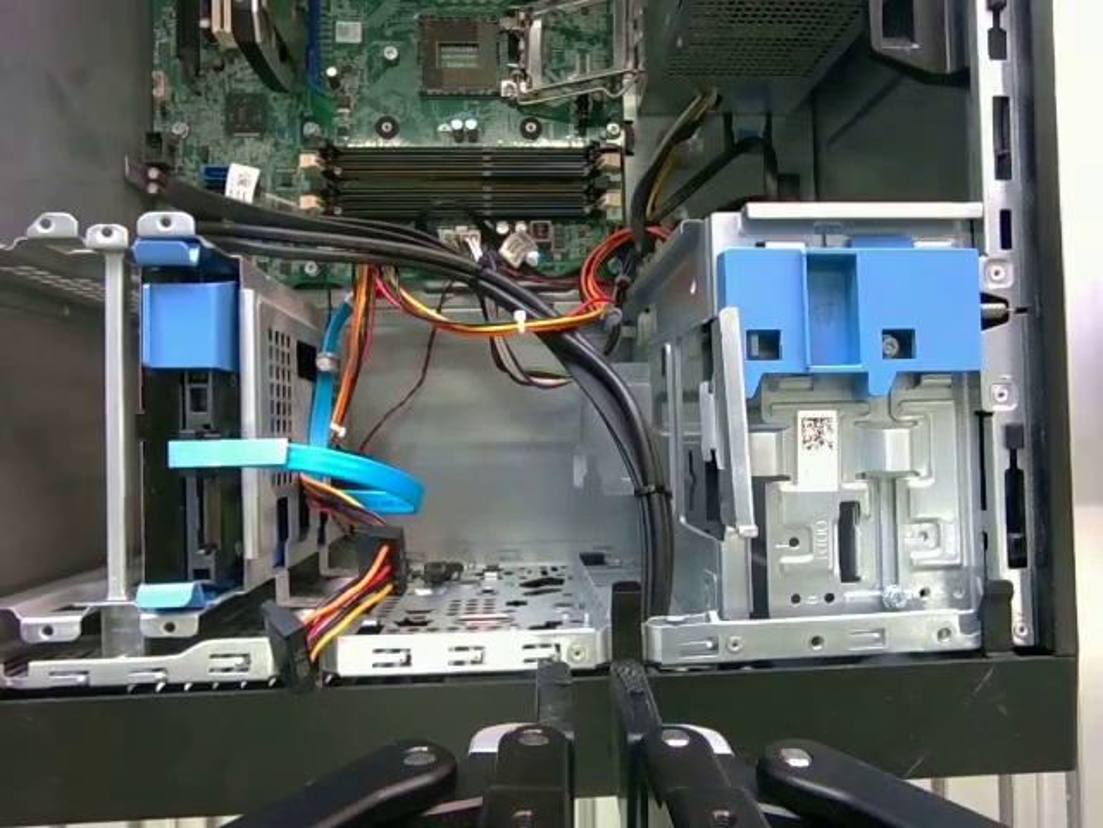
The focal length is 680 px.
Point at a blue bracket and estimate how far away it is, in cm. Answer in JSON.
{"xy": [821, 309], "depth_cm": 21.1}
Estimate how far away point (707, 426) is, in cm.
20.7
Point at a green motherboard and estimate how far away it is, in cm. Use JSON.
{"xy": [400, 73], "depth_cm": 35.4}
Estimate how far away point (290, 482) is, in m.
0.262
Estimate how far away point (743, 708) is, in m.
0.199
